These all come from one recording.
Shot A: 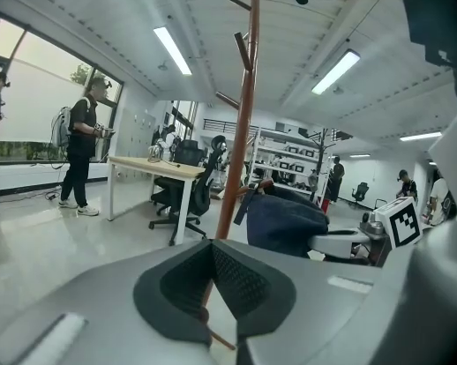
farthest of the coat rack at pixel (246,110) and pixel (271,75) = Pixel (271,75).
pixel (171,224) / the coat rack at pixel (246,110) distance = 1.6 meters.
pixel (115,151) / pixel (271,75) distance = 3.9 meters.
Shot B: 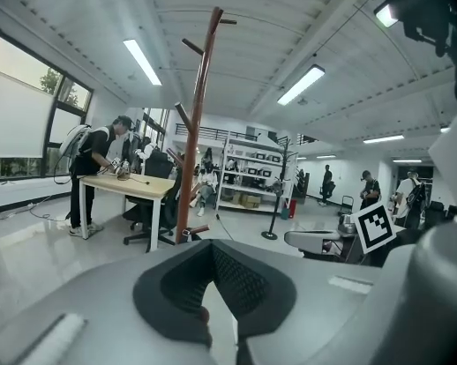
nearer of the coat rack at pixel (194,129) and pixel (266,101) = The coat rack at pixel (194,129).
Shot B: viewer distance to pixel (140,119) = 4.0 meters.
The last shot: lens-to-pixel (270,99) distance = 2.9 meters.
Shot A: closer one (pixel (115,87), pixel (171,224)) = Pixel (171,224).
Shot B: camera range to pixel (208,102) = 3.4 meters.
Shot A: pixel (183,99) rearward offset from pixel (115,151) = 1.0 meters.
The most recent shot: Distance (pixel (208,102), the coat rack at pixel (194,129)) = 3.7 meters.
